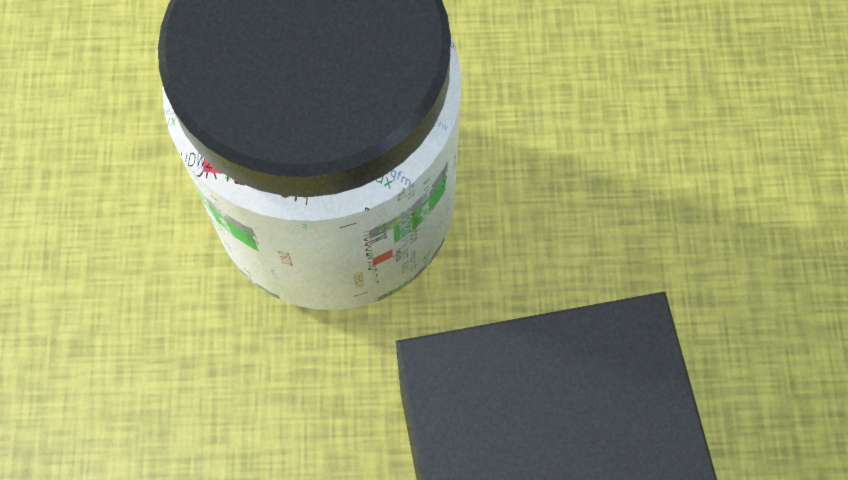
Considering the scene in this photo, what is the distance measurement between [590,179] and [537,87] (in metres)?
0.034

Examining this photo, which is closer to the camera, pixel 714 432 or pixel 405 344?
pixel 405 344

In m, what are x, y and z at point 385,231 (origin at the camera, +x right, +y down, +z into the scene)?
(-0.009, -0.002, 0.275)

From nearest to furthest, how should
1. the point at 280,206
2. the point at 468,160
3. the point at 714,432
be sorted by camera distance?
the point at 280,206, the point at 714,432, the point at 468,160

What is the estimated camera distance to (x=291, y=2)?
25.2 cm

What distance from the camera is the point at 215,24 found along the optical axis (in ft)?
0.822

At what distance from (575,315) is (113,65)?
172 mm

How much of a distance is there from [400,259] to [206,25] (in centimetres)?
8.2

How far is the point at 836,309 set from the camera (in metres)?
0.326

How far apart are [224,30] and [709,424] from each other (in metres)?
0.167

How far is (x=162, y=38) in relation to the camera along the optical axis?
0.822 feet

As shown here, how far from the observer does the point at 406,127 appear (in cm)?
24.3

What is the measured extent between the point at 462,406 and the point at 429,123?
6.4cm

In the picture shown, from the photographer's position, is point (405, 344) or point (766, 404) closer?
point (405, 344)

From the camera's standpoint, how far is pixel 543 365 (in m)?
0.262

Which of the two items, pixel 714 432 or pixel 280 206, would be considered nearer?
pixel 280 206

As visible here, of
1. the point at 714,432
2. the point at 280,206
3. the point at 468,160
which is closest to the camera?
the point at 280,206

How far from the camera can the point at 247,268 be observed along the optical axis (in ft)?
1.016

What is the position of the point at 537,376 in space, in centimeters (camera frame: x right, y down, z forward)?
(2.6, 3.1, 26.2)

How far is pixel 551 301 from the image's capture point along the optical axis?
12.88 inches

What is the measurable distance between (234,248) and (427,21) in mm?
86

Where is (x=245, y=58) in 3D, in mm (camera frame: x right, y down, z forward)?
(-38, -39, 248)

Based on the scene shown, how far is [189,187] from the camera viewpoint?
0.339 meters
